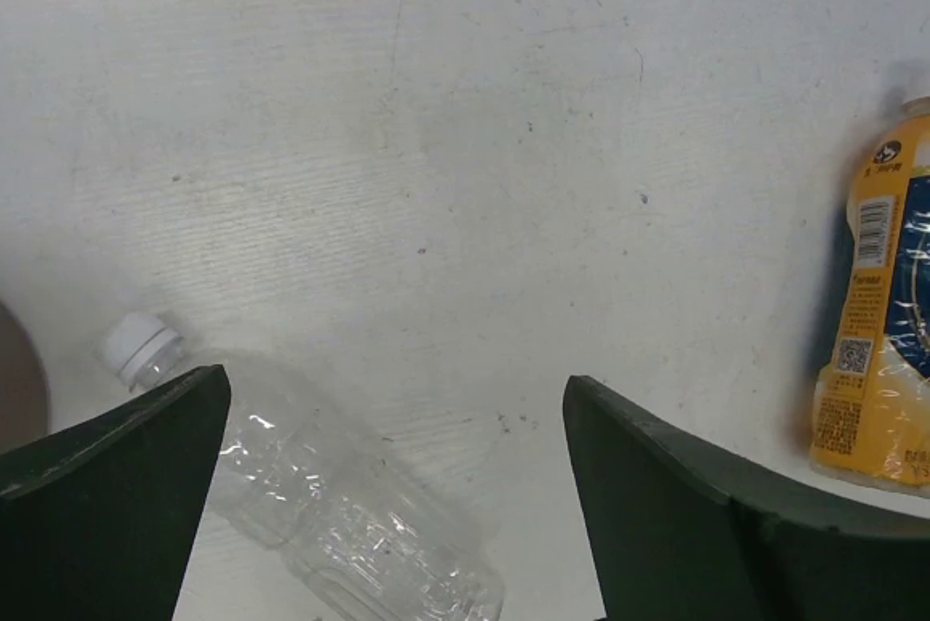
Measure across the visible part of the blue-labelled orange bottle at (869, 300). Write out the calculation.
Physical size ~ 16.5 cm
Opposite edges: (869, 153), (869, 478)
Size in the image = 478 - 153 = 325 px
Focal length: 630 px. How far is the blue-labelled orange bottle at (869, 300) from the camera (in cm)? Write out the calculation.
Distance = focal length * physical size / size in the image = 630 * 16.5 / 325 = 32.0 cm
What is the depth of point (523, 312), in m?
0.327
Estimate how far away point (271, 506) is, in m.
0.314
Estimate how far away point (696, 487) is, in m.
0.082
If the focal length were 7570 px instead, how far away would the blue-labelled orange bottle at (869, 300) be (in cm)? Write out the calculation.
Distance = focal length * physical size / size in the image = 7570 * 16.5 / 325 = 384.3 cm
